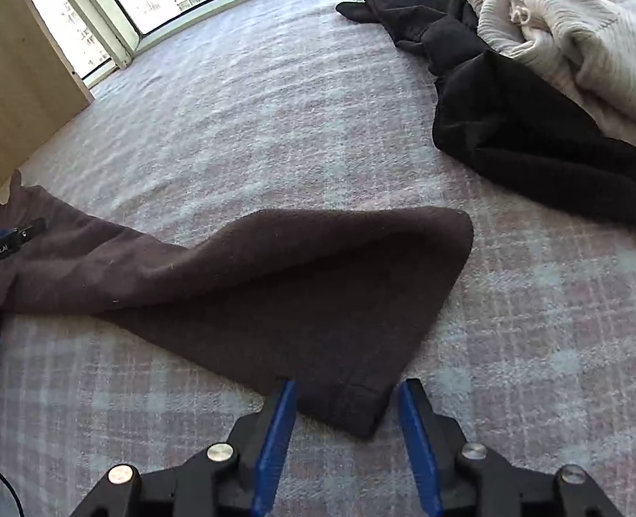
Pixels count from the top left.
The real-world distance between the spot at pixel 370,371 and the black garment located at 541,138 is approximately 12.9 centimetres.
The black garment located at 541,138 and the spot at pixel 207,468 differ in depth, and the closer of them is the spot at pixel 207,468.
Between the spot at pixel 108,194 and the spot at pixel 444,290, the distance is 28.1 centimetres.
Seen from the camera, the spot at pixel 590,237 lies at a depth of 12.2 centimetres.
